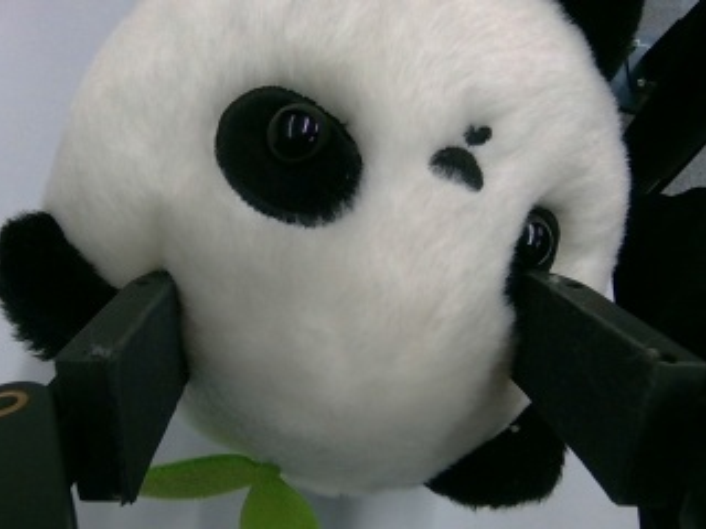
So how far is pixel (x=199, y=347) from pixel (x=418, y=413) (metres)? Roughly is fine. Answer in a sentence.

The segment joining pixel (x=199, y=347) and pixel (x=418, y=413) has a length of 0.05 m.

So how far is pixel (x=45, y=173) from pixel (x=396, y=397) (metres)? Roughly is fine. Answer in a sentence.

The segment joining pixel (x=45, y=173) and pixel (x=396, y=397) has a length of 0.16 m.

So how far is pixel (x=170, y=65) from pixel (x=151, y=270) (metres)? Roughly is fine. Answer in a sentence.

The segment joining pixel (x=170, y=65) and pixel (x=151, y=270) has a length of 0.04 m.

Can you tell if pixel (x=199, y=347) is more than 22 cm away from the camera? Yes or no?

no

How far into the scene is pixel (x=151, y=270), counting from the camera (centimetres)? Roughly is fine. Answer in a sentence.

Pixel (x=151, y=270) is at a depth of 9 cm.

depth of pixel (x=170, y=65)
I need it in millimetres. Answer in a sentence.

Along the camera's viewing axis, pixel (x=170, y=65) is 82 mm out.

